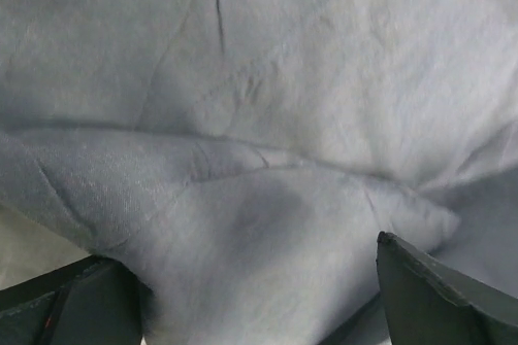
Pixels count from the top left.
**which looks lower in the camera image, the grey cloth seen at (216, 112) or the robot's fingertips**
The robot's fingertips are lower in the camera image.

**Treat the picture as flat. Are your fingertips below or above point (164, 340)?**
In the picture, the fingertips are above point (164, 340).

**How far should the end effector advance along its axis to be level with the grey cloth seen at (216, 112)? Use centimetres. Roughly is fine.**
4 cm more.

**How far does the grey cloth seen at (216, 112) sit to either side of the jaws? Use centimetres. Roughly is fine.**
Around 2 cm to the left.

